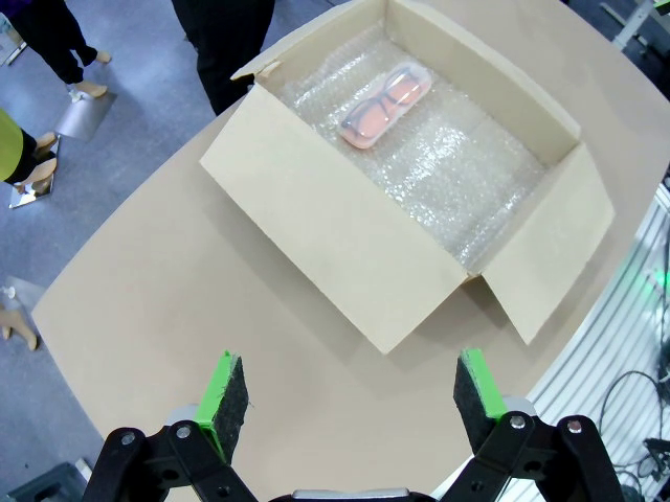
- camera-to-point at 162,162 distance: 1.53 metres
- range to the point at 59,71: 1.29 metres
- more remote of the point at 197,112 and the point at 135,221: the point at 197,112
- the point at 486,201 distance from lens: 0.49 metres
- measured distance the point at 144,170 to the point at 135,221: 1.20 metres
- depth of the point at 144,170: 1.52 metres
